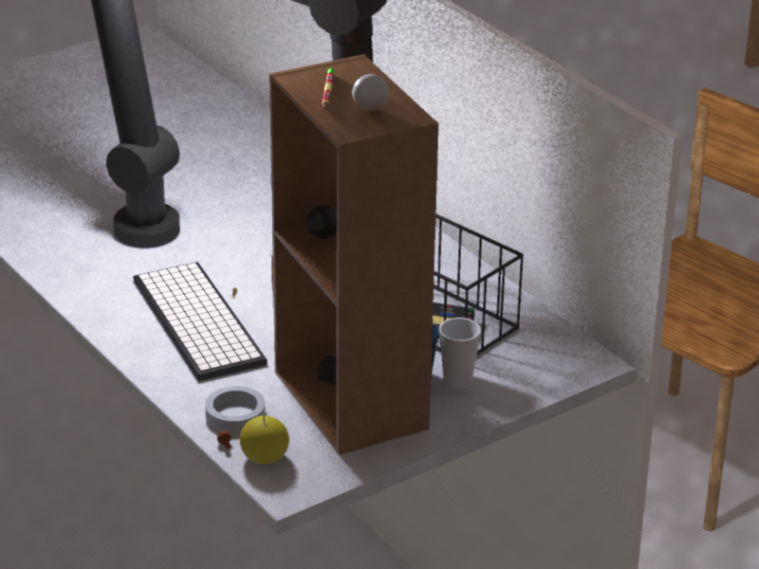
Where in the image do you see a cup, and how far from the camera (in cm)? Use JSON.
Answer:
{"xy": [458, 351], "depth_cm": 354.8}

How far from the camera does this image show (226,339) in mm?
3697

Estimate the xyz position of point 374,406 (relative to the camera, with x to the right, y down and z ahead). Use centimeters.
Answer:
(-0.9, 20.2, 341.6)

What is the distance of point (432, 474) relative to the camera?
4433mm

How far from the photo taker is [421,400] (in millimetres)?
3458

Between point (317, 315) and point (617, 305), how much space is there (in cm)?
54.1

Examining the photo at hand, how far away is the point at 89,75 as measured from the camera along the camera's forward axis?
4.61 metres

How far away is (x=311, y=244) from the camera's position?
3431mm

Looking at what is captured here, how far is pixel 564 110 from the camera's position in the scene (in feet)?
11.96

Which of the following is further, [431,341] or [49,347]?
[49,347]

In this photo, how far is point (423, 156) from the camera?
3.20m

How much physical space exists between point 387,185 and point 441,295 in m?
0.69

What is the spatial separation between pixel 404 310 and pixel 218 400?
1.328 feet

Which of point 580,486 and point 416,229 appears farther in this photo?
point 580,486

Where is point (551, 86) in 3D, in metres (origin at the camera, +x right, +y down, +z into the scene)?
(0.305, -0.350, 3.653)

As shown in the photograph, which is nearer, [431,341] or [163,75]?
[431,341]

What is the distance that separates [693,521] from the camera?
4.78 m

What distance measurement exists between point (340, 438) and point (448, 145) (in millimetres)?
799
